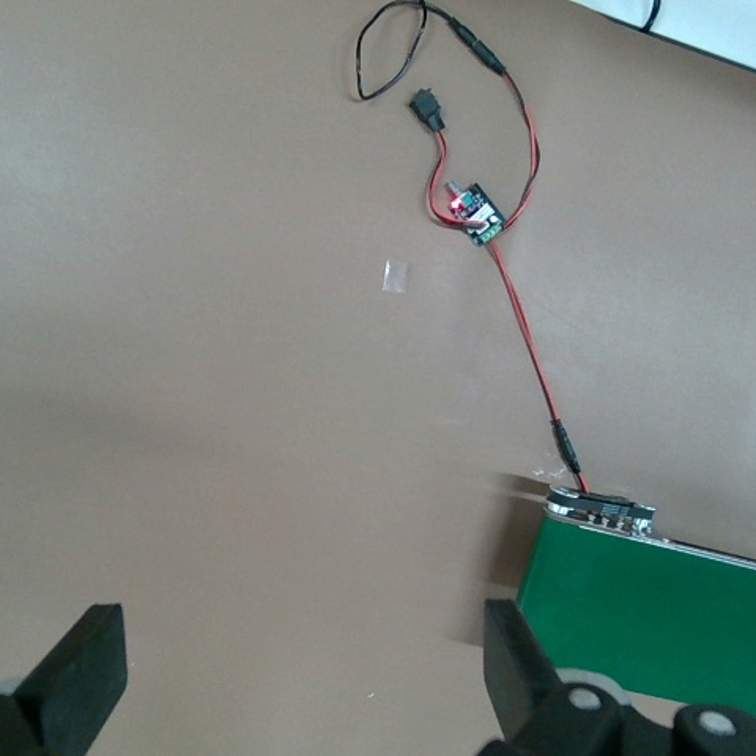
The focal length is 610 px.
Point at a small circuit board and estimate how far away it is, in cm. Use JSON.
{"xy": [473, 205], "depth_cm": 57.3}
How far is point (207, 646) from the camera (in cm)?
62.7
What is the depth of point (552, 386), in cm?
61.3
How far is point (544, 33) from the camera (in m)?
0.564
